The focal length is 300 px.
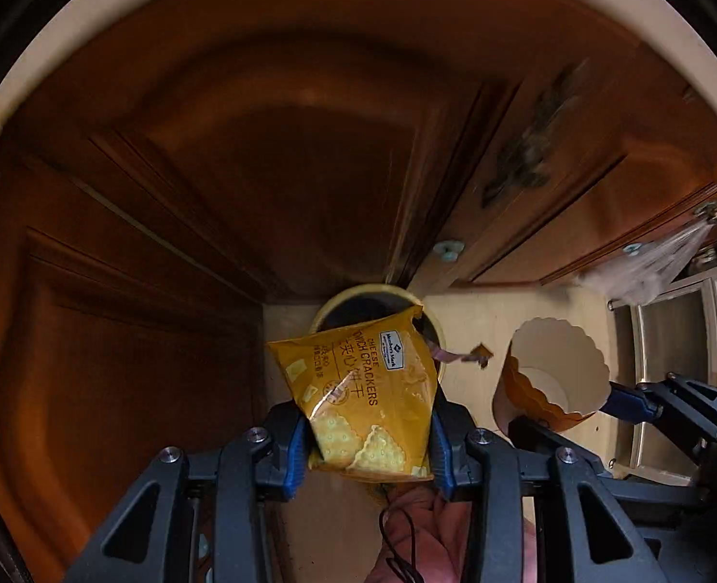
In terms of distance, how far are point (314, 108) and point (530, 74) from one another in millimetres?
109

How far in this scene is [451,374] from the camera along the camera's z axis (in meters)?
0.69

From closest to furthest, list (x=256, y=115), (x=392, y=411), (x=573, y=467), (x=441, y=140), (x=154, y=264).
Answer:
(x=573, y=467), (x=392, y=411), (x=256, y=115), (x=441, y=140), (x=154, y=264)

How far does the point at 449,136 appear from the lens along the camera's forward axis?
15.3 centimetres

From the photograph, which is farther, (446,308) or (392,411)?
(446,308)

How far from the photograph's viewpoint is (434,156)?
0.17 meters

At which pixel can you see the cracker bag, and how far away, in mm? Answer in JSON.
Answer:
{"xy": [360, 403], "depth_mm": 93}

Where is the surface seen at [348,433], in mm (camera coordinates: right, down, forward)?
(-3, 45, 88)

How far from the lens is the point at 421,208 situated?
25.2 centimetres

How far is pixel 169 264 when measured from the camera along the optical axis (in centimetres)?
29.9

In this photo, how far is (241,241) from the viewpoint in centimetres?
31.5

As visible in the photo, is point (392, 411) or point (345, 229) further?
point (345, 229)

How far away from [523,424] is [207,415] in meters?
0.40

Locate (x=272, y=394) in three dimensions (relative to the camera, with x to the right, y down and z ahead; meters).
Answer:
(-0.212, 0.251, 0.682)

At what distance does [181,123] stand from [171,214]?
13.1 cm

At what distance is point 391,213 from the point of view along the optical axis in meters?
0.26

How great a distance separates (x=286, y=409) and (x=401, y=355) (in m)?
0.04

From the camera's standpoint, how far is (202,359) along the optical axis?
0.38 meters
